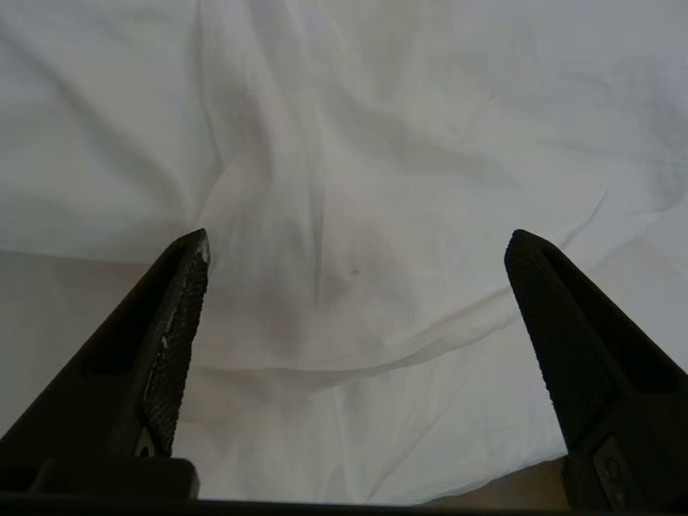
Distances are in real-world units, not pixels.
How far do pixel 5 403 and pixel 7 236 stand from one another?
44 mm

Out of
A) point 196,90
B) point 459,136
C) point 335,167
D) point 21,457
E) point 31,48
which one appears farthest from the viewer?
point 459,136

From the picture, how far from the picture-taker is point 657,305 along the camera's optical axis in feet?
1.574

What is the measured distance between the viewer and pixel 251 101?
0.135 metres

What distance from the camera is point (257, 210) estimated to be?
0.137 m

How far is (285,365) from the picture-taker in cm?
14.4

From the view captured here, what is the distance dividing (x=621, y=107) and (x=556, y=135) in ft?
0.206

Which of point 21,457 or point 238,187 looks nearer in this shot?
point 21,457

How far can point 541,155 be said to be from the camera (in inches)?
9.01

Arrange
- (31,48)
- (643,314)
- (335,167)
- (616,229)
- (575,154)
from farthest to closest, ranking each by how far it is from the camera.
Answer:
(643,314)
(616,229)
(575,154)
(335,167)
(31,48)

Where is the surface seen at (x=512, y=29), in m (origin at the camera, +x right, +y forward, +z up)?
(0.070, 0.200, 0.096)

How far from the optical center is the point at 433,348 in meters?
0.198

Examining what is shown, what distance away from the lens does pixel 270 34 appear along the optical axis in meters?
0.137

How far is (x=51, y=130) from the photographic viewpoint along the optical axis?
0.100 metres

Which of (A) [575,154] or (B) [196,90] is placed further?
(A) [575,154]

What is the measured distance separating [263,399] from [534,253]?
0.304ft

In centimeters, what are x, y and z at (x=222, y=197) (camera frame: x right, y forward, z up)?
(-3.5, 13.2, 1.7)

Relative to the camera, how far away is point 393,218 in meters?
0.173

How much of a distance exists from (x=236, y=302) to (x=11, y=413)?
6.2 centimetres

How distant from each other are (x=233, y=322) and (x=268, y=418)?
38 millimetres

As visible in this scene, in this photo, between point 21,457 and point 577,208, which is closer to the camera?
point 21,457

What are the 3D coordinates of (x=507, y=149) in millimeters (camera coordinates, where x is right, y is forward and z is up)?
(72, 211, 48)

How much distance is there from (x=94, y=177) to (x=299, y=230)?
2.33 inches
